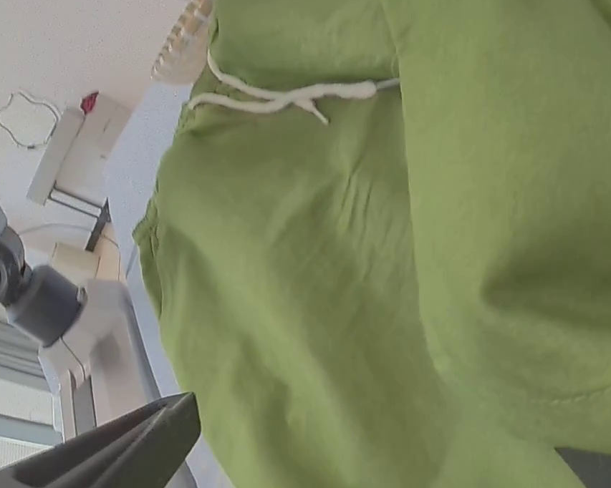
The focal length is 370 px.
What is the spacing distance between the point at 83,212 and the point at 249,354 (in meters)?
3.66

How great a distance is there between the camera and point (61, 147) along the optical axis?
9.156ft

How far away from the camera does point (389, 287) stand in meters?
0.15

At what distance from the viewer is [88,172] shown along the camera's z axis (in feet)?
9.97

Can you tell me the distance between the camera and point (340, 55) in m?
0.18

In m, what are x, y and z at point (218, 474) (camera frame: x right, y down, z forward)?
(-0.054, 0.135, 0.201)

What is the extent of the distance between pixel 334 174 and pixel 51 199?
3562mm

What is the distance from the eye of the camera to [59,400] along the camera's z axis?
363mm

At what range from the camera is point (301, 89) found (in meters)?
0.24

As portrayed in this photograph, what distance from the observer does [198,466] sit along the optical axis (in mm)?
219

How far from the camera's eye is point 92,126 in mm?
2832

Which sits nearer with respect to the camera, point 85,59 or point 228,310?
point 228,310

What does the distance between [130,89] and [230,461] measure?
10.757 feet

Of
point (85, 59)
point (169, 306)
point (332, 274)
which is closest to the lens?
point (332, 274)

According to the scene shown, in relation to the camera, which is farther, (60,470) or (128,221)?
(128,221)

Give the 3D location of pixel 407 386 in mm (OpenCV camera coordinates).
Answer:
(36, 53, 129)

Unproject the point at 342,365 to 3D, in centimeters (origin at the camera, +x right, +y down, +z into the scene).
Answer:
(1.3, 4.7, 14.0)

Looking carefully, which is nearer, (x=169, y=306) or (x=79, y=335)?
(x=169, y=306)

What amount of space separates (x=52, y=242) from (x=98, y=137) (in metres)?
1.12

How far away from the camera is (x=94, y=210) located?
3249mm

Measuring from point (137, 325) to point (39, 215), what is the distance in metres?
3.48

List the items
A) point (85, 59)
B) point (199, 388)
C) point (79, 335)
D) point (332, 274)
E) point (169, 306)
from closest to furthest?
point (332, 274) → point (199, 388) → point (169, 306) → point (79, 335) → point (85, 59)
